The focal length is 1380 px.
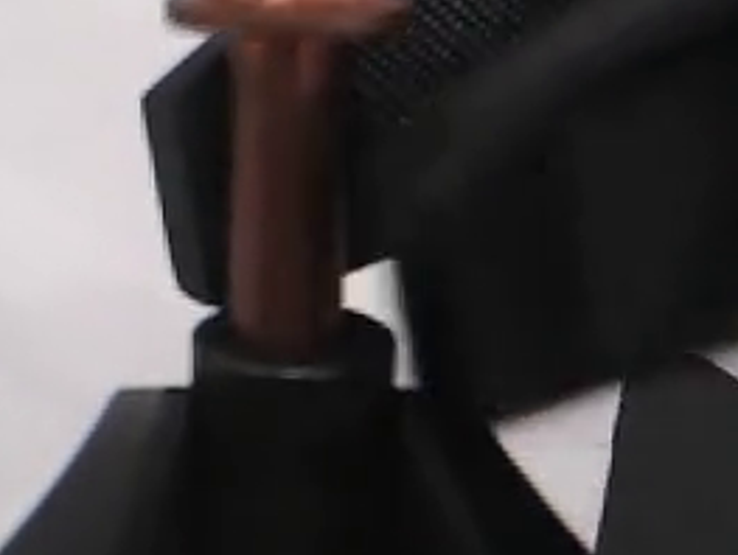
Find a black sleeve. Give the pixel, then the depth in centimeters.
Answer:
(282, 536), 10.5 centimeters

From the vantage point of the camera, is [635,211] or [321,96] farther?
[635,211]

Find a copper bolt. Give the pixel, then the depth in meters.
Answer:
(279, 147), 0.100 meters

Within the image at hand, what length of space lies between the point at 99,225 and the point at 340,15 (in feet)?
1.640

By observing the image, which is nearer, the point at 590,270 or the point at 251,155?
the point at 251,155

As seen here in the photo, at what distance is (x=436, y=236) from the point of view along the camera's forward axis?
11.6 cm

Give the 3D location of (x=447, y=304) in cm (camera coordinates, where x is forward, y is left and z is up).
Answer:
(11.8, -0.7, -0.2)

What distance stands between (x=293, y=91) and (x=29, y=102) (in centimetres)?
55.2

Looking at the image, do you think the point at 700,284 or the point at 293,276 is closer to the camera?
the point at 293,276

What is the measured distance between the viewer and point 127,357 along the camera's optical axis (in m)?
0.527

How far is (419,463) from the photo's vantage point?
0.336 ft

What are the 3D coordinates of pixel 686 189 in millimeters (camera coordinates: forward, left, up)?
(128, -29, 8)

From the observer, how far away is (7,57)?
0.645 meters

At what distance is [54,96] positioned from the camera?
25.20 inches

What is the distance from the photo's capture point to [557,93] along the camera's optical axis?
0.120 m

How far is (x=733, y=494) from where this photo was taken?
67.4cm

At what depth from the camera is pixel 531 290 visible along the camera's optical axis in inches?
4.75

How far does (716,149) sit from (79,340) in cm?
41.8
